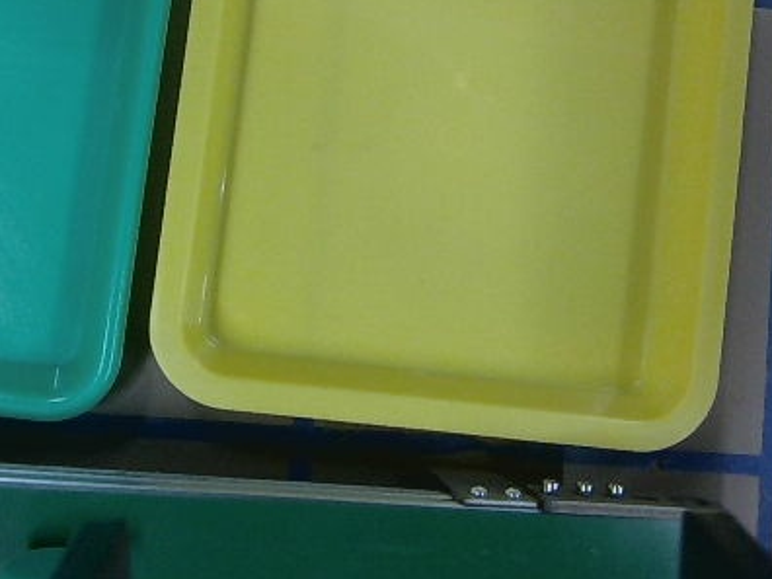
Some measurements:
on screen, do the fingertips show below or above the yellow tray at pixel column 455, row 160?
In the picture, the fingertips are below the yellow tray at pixel column 455, row 160.
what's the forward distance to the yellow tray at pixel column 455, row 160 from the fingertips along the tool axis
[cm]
About 28.9 centimetres along the axis.
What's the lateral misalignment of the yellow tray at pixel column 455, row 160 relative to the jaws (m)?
Looks like 0.047 metres to the right.
